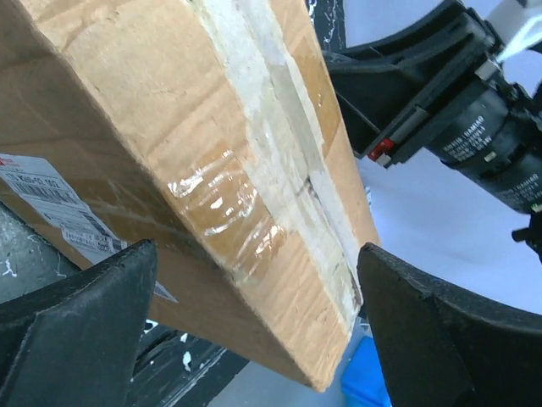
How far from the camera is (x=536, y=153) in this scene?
23.6cm

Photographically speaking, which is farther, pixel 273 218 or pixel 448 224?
pixel 448 224

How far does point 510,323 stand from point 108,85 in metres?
0.117

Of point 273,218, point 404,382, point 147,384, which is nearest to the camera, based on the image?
point 404,382

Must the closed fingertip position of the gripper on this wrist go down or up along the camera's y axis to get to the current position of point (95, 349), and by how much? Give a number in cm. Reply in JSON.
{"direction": "down", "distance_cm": 1.9}

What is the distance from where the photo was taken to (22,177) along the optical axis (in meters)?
0.198

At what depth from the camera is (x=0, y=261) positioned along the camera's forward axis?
27.3cm

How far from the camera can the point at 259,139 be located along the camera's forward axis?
6.42 inches

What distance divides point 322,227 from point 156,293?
0.403 feet

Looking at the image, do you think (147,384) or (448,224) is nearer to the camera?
(147,384)

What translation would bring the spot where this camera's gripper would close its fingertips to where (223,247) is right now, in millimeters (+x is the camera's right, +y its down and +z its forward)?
(-14, -1, 3)

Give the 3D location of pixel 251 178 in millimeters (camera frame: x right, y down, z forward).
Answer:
(-9, -11, 161)

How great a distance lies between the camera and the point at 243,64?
150 millimetres

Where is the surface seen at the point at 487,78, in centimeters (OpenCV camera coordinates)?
(11.7, -6.8, 20.0)

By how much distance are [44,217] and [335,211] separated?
192mm

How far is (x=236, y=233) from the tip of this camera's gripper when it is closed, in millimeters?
14

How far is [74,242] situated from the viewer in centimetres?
25.5

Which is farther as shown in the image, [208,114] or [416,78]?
[416,78]

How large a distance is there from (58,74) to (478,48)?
19.9 cm

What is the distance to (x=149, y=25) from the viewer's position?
0.382 ft

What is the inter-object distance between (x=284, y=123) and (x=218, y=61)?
0.047 m

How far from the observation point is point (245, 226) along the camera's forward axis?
0.530ft

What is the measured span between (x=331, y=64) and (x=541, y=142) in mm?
143

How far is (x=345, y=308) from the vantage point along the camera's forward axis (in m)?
0.248

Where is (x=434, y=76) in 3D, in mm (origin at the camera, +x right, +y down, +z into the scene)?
(94, -73, 212)

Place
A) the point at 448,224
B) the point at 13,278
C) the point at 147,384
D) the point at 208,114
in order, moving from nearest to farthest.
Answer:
the point at 208,114 < the point at 13,278 < the point at 147,384 < the point at 448,224

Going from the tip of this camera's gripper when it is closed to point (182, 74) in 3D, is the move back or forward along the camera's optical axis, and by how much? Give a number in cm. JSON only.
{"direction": "back", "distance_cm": 2.1}
